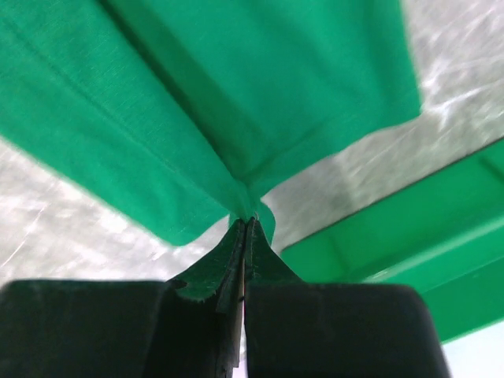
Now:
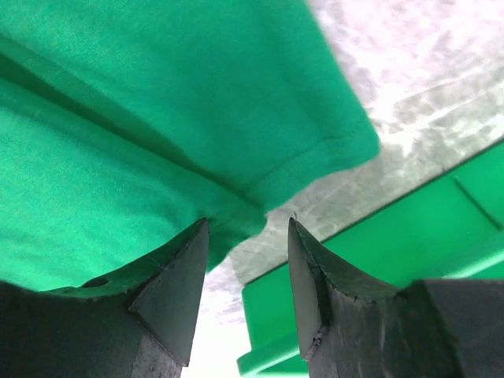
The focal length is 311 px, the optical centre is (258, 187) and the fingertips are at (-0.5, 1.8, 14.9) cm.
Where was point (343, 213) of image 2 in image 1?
[381, 182]
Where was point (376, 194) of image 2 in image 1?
[410, 168]
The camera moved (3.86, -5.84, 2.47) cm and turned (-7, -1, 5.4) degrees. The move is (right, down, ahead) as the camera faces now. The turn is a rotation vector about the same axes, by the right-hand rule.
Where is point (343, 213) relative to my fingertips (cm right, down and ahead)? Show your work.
Same point in image 1: (381, 182)
Lens distortion: small
Corrected for the turn = (381, 182) rotated by (7, 1, -5.4) degrees = (386, 132)
Shift in y = 132 - 213 = -81 px
Pixels from centre = 132 - 187 = -55 px
Depth = (focal length · move down - pixels from centre · move ahead) / shift = (311 · (-5.84) - (-55) · 2.47) / (-81) = (-1816.24 - (-135.85)) / (-81) = -1680.39 / (-81) = 20.7 cm
Right of the camera = (x - centre x) · depth / focal length = (343 - 258) · 20.7 / 311 = 5.7 cm
Down from the camera = (y - centre y) · depth / focal length = (213 - 187) · 20.7 / 311 = 1.7 cm
From the fingertips = (right, down, depth) - fingertips = (5.7, 1.7, 20.7) - (-0.5, 1.8, 14.9) = (6.2, -0.1, 5.8) cm
Between the fingers? no
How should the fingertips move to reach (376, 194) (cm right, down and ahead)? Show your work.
Same point in image 1: (410, 168)
Lens distortion: small
Corrected for the turn = (410, 168) rotated by (7, 1, -5.4) degrees = (415, 114)
Shift in y = 114 - 194 = -80 px
Pixels from centre = 114 - 187 = -73 px
Depth = (focal length · move down - pixels from centre · move ahead) / shift = (311 · (-5.84) - (-73) · 2.47) / (-80) = (-1816.24 - (-180.31)) / (-80) = -1635.93 / (-80) = 20.4 cm
Right of the camera = (x - centre x) · depth / focal length = (376 - 258) · 20.4 / 311 = 7.7 cm
Down from the camera = (y - centre y) · depth / focal length = (194 - 187) · 20.4 / 311 = 0.5 cm
From the fingertips = (right, down, depth) - fingertips = (7.7, 0.5, 20.4) - (-0.5, 1.8, 14.9) = (8.2, -1.3, 5.5) cm
Between the fingers? no
